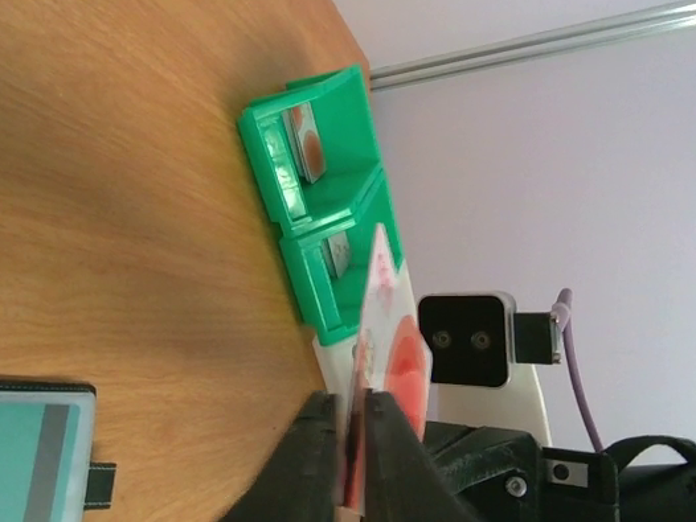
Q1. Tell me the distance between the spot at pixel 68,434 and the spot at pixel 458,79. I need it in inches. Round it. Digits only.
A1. 31

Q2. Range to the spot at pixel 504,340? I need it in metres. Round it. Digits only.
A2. 0.23

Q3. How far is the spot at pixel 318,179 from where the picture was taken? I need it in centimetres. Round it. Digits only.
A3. 57

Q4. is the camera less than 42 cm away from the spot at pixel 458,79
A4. No.

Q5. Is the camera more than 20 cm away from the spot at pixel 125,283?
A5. Yes.

